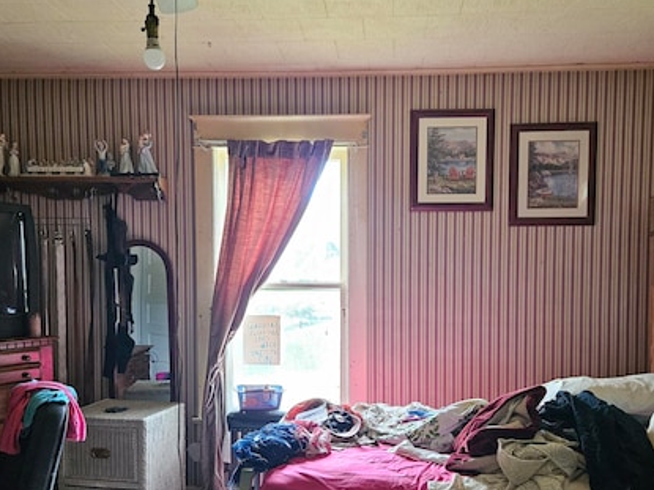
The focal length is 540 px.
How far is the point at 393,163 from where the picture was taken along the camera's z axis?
3370 millimetres

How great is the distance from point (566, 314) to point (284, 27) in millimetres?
2285

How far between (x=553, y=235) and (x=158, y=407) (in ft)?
8.52

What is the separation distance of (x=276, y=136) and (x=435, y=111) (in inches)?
38.9

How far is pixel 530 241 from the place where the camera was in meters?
3.24

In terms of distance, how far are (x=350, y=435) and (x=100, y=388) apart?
187 cm

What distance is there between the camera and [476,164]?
3.30 m

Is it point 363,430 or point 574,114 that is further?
point 574,114

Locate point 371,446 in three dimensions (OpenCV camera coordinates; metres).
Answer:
(0.20, 0.92, 2.36)

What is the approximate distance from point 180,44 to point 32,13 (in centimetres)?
68

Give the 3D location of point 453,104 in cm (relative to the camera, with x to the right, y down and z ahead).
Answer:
(78, -85, 334)

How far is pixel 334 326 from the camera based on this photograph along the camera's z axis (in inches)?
135

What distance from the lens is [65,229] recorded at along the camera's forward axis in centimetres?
355

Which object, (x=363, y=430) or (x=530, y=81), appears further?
(x=530, y=81)

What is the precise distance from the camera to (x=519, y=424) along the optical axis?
2.07 m

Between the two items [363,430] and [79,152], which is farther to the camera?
[79,152]

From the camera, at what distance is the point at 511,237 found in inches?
128

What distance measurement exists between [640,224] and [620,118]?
2.12ft

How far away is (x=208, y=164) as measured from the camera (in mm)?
3484

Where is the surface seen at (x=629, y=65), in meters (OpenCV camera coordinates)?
(1.79, -1.06, 3.19)

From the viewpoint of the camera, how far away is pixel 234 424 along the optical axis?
3.09 metres
